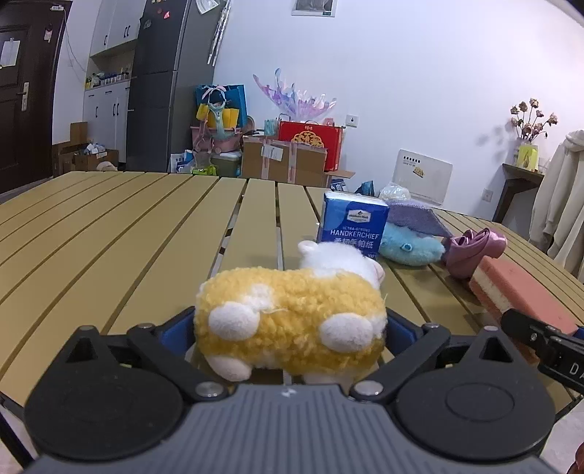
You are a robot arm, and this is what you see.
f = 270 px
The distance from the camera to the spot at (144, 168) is 6 ft.
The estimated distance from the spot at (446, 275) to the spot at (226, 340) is 1 ft.
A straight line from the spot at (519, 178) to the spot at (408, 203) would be 7 ft long.
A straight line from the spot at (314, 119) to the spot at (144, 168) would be 5 ft long.
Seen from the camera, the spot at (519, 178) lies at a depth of 5 ft.
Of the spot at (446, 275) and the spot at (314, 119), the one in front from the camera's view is the spot at (446, 275).
